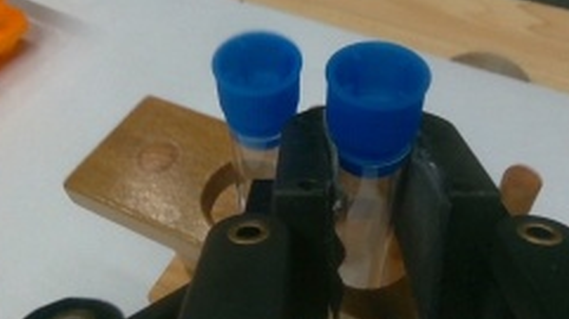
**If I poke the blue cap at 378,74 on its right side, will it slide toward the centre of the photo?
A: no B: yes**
B: yes

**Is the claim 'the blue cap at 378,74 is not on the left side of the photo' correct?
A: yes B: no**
A: yes

